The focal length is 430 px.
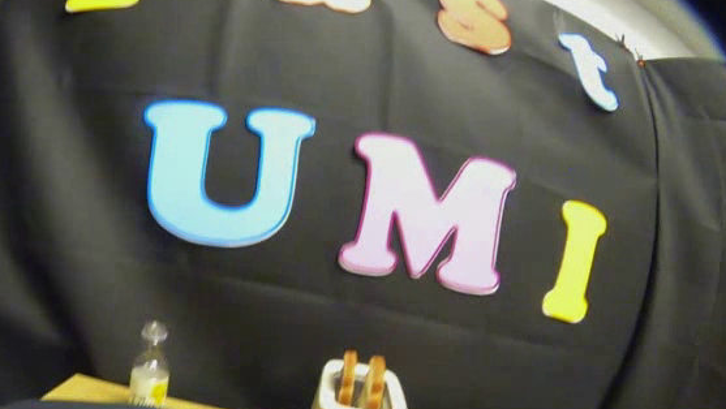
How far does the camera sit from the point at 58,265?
667mm

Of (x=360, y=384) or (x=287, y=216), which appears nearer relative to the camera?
(x=360, y=384)

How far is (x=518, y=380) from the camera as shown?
855 millimetres

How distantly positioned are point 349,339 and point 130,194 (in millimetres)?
551

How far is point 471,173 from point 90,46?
0.897m

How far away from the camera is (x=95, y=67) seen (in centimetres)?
77.0

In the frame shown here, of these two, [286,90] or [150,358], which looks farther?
[286,90]

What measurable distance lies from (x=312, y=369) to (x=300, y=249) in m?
0.269

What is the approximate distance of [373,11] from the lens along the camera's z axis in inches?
35.85

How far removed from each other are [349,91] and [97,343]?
0.802 meters

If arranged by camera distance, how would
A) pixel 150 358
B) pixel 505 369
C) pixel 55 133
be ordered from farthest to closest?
pixel 505 369 → pixel 55 133 → pixel 150 358

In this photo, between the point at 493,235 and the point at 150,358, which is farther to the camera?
the point at 493,235

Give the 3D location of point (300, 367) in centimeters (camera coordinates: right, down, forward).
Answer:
(-10.9, 36.1, 75.7)

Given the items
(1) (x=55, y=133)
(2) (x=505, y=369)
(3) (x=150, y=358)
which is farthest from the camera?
(2) (x=505, y=369)

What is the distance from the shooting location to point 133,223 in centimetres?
73.4

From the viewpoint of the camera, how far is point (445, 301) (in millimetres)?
839

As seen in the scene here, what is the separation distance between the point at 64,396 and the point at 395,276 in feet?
2.327

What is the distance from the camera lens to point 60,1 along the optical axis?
29.84 inches

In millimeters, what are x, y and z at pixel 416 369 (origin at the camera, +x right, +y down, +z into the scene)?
(132, 365, 806)

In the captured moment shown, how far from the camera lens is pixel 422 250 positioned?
844 millimetres

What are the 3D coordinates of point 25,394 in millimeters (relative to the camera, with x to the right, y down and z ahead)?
(-737, 474, 610)

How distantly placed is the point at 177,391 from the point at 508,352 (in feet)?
2.410

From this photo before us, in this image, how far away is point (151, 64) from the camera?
797 mm
